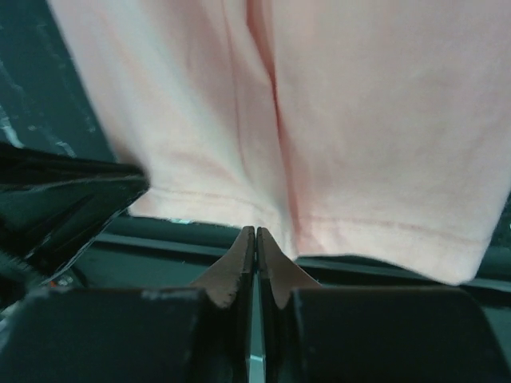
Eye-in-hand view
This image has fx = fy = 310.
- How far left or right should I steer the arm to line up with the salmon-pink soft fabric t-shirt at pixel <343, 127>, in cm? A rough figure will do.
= right by 4
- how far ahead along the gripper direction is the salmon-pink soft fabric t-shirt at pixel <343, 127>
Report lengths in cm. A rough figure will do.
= 4
